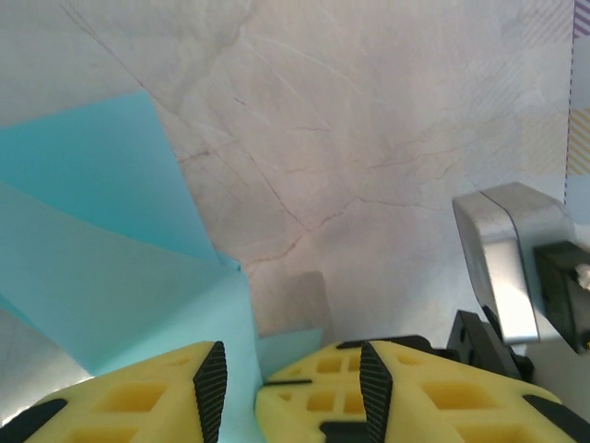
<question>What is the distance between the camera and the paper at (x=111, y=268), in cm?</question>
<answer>Approx. 10.6 cm</answer>
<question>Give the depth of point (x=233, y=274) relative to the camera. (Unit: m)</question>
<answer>Approx. 0.135 m</answer>
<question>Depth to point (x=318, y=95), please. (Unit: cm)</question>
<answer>Approx. 15.5 cm</answer>
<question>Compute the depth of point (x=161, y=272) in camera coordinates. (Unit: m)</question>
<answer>Approx. 0.116 m</answer>
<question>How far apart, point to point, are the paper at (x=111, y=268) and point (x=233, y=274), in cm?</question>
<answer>Approx. 4.3 cm</answer>
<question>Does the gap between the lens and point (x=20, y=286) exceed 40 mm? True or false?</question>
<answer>True</answer>
